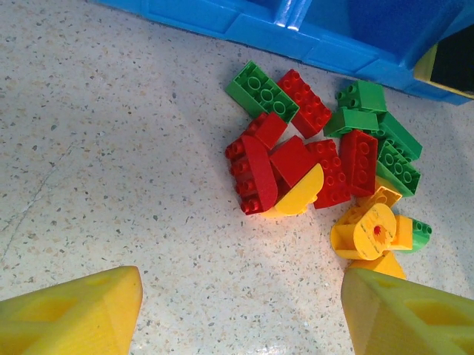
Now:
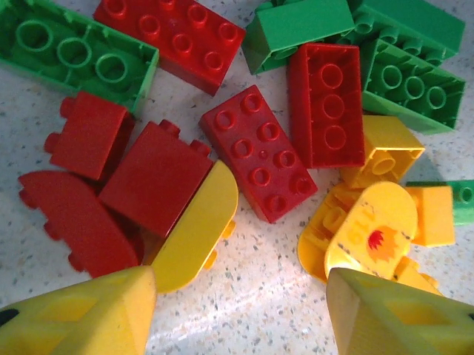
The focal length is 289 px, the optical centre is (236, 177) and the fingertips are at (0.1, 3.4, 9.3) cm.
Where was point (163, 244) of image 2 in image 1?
[289, 190]
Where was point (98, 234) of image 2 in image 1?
[267, 174]
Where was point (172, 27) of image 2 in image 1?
[305, 101]
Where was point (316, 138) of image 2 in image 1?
[354, 173]
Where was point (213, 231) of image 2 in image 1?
[311, 193]
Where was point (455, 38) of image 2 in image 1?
[418, 152]
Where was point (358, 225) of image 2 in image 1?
[370, 219]
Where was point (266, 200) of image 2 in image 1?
[330, 193]
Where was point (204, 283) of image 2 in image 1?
[282, 233]
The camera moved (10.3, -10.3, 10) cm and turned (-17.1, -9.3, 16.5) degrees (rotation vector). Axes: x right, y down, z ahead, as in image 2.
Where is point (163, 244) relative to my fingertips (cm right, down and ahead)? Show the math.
Match in image 1: (289, 190)
Lens distortion: small
Without the rotation = (289, 190) rotated by (17.1, 9.3, -16.5) degrees = (331, 77)
Shift in x = 331 - 163 = 168 px
Pixels from centre = 331 - 236 = 95 px
Depth = (focal length × move right - pixels from centre × move ahead) / shift = (289 × 10.3 - 95 × 10) / 168 = (2976.7 - 950) / 168 = 2026.7 / 168 = 12.1 cm
Right of the camera = (x - centre x) × depth / focal length = (163 - 236) × 12.1 / 289 = -3.1 cm
Down from the camera = (y - centre y) × depth / focal length = (244 - 177) × 12.1 / 289 = 2.8 cm
Offset = (right, down, depth) - fingertips = (-3.1, 2.8, 12.1) - (0.1, 3.4, 9.3) = (-3.2, -0.6, 2.8) cm
Between the fingers? no
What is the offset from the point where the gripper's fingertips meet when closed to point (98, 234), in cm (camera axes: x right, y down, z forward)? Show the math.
Match in image 1: (267, 174)
Lens distortion: small
Without the rotation = (267, 174) rotated by (17.1, 9.3, -16.5) degrees = (303, 67)
Shift in x = 303 - 98 = 205 px
Pixels from centre = 303 - 236 = 67 px
Depth = (focal length × move right - pixels from centre × move ahead) / shift = (289 × 10.3 - 67 × 10) / 205 = (2976.7 - 670) / 205 = 2306.7 / 205 = 11.3 cm
Right of the camera = (x - centre x) × depth / focal length = (98 - 236) × 11.3 / 289 = -5.4 cm
Down from the camera = (y - centre y) × depth / focal length = (234 - 177) × 11.3 / 289 = 2.2 cm
Offset = (right, down, depth) - fingertips = (-5.4, 2.2, 11.3) - (0.1, 3.4, 9.3) = (-5.5, -1.2, 2.0) cm
Between the fingers? no
